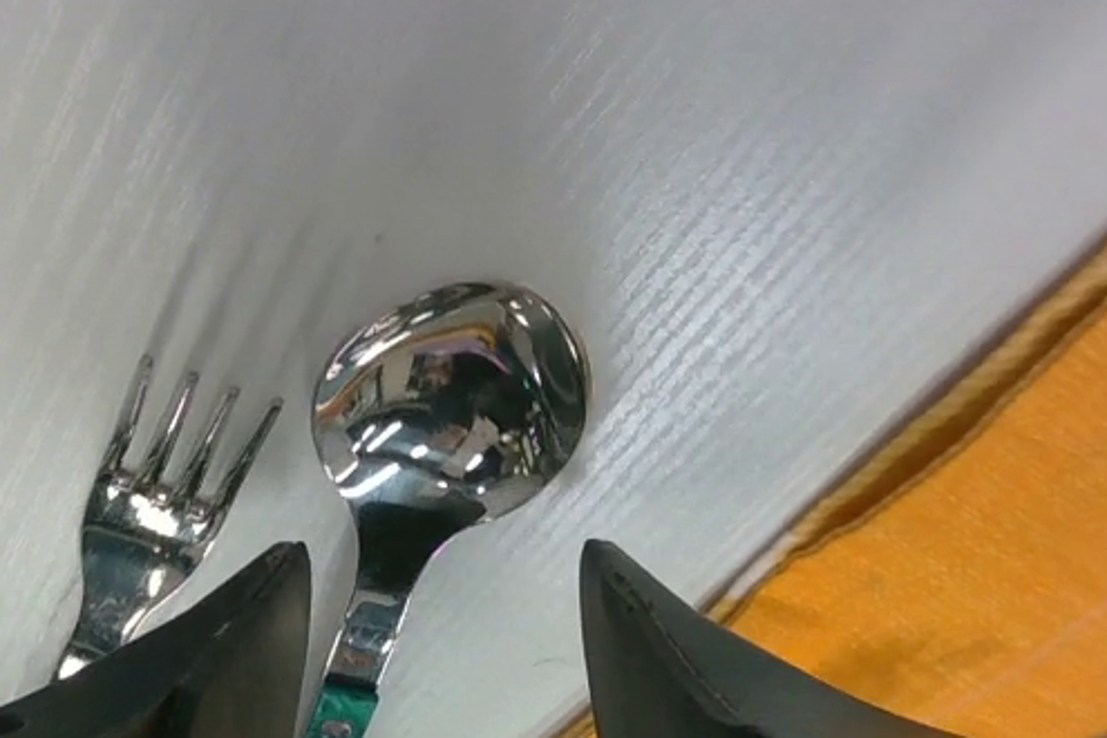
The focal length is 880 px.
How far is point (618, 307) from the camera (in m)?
0.137
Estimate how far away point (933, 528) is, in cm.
15.6
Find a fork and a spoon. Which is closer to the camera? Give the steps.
Fork: pixel (148, 524), depth ≈ 16.3 cm
Spoon: pixel (448, 412), depth ≈ 13.9 cm
Depths: 13.9 < 16.3
Closer to the camera: spoon
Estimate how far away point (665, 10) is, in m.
0.113
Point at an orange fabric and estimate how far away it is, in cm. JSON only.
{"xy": [958, 584], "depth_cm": 16.3}
